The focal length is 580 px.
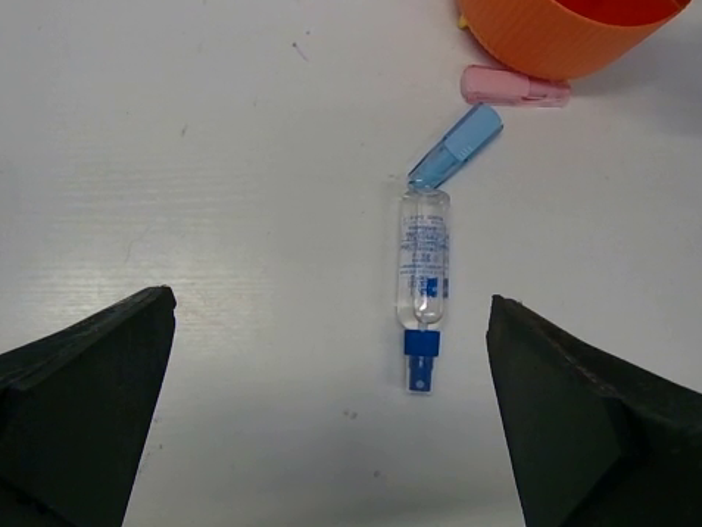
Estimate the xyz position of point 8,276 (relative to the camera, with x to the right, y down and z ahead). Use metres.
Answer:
(-0.205, 0.007, 0.343)

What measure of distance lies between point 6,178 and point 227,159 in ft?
0.441

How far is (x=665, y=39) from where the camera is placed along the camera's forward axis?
0.463 metres

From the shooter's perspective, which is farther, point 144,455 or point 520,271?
point 520,271

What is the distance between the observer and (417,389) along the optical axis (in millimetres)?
360

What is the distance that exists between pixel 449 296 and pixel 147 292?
28.0cm

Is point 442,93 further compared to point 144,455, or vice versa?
point 442,93

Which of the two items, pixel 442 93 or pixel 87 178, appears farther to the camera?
pixel 442 93

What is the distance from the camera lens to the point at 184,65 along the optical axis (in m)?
0.383

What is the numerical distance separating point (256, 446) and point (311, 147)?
19.6cm

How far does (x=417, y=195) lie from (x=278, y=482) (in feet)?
0.650

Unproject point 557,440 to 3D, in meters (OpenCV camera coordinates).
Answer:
(0.035, 0.030, 0.099)

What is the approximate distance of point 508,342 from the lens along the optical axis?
0.128 m

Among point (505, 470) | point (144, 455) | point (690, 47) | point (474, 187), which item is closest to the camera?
point (144, 455)

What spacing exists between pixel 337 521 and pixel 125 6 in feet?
1.186

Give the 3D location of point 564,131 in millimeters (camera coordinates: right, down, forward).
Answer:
(161, -99, 431)

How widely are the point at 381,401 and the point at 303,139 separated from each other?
0.181m

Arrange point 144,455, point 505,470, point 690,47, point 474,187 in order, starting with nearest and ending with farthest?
point 144,455 → point 505,470 → point 474,187 → point 690,47

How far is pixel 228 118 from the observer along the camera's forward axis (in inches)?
15.09

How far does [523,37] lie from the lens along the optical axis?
374 mm

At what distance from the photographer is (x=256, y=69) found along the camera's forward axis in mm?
392

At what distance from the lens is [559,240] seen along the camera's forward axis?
416 mm

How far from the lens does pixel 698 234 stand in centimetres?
43.9
